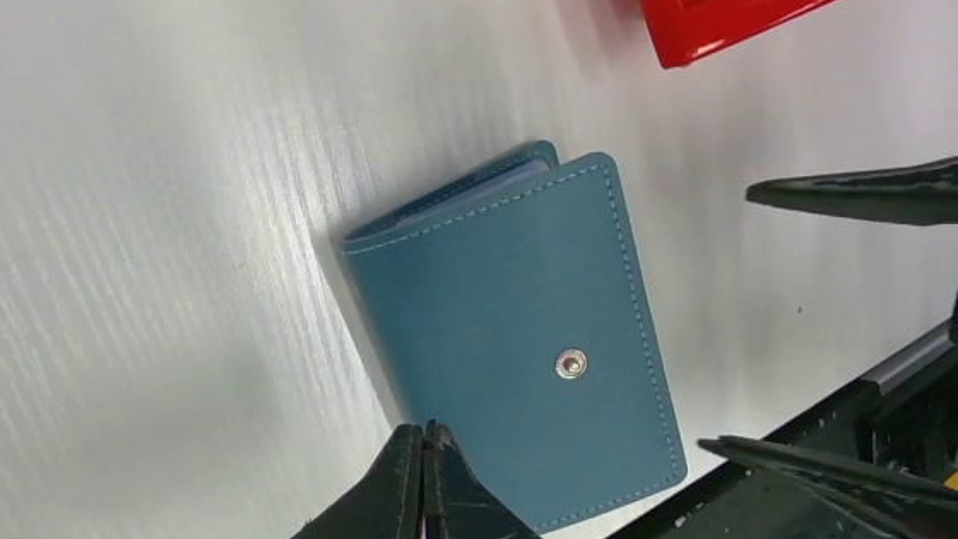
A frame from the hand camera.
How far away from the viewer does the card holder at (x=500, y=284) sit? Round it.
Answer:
7 inches
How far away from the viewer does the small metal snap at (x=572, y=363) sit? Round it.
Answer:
7 inches
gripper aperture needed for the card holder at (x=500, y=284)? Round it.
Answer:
3 inches
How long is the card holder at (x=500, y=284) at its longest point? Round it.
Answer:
4 inches
